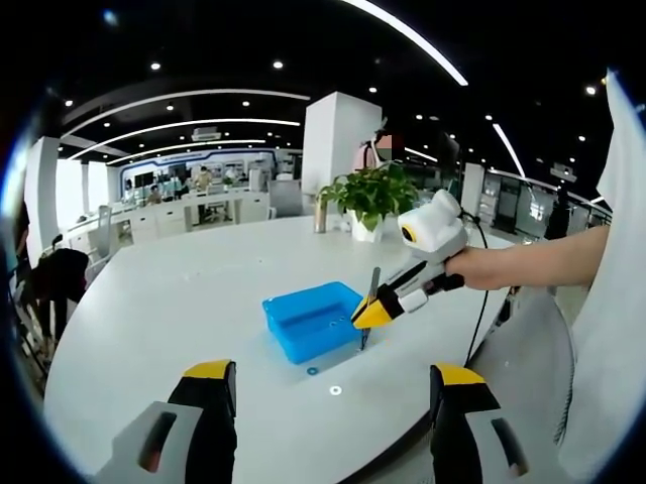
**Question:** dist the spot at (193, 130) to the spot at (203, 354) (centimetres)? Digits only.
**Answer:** 559.9

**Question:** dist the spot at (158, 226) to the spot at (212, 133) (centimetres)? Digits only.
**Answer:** 345.3

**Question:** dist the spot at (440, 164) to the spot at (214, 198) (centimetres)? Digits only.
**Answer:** 275.4

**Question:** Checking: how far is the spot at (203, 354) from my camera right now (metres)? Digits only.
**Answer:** 0.281

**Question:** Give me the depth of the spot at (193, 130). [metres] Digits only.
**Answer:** 3.494

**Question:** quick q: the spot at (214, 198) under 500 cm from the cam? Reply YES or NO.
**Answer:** YES

